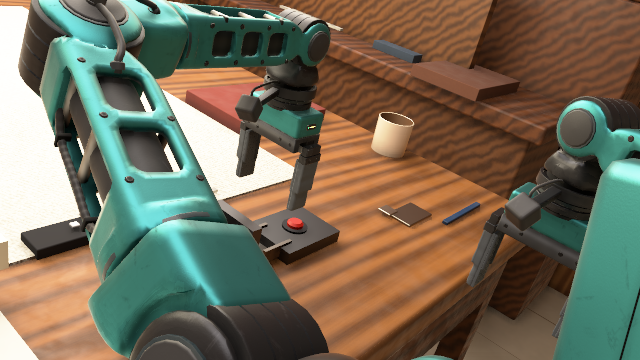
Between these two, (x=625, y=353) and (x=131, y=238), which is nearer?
(x=625, y=353)

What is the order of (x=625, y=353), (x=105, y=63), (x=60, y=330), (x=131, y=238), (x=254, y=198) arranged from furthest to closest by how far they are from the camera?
(x=254, y=198), (x=60, y=330), (x=105, y=63), (x=131, y=238), (x=625, y=353)

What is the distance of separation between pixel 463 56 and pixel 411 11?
0.854 feet

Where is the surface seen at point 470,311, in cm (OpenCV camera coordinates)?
(34.1, 29.8, 123.9)

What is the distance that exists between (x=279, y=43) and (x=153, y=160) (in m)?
0.31

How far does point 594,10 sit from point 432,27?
523 mm

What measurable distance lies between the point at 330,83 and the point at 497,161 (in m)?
0.70

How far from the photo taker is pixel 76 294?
27.71 inches

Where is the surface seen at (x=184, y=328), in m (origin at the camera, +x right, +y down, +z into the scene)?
(-0.068, 0.075, 0.275)

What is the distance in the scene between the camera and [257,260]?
1.107ft

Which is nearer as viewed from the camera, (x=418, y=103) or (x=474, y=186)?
(x=474, y=186)

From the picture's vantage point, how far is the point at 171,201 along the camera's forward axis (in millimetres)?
332

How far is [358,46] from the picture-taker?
2.00 meters

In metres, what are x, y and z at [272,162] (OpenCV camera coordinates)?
(-0.102, -0.038, 1.176)

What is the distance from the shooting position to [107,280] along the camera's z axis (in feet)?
1.02

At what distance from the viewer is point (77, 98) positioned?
398mm

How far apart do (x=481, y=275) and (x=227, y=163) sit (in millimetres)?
630

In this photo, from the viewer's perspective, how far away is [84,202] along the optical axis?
379 millimetres

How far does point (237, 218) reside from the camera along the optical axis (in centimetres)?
78.2

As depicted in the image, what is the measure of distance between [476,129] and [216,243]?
1543 millimetres

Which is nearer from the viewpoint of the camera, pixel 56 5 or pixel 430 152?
pixel 56 5

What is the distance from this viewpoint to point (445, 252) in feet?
3.31

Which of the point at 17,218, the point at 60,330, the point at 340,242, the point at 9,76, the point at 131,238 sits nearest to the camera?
the point at 131,238
